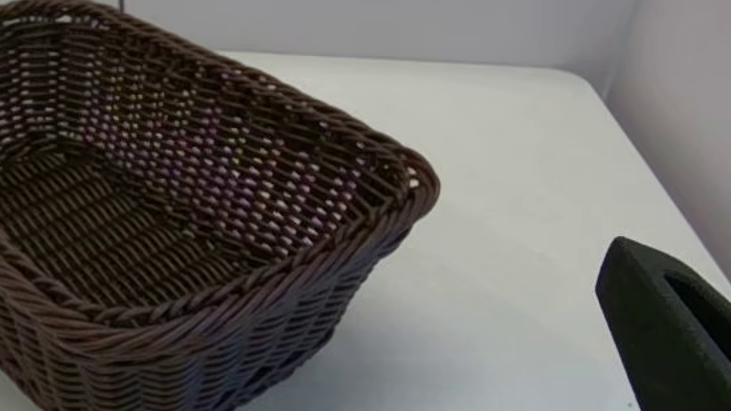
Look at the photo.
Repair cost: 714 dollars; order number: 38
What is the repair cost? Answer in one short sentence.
The repair cost is 714 dollars.
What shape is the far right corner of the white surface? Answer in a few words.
A rounded corner
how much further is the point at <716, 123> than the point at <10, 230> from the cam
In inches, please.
Approximately 7.4 inches.
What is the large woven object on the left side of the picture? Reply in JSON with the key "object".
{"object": "basket"}
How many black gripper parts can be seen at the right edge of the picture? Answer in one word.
One
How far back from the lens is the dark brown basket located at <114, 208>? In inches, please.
About 20.1 inches.
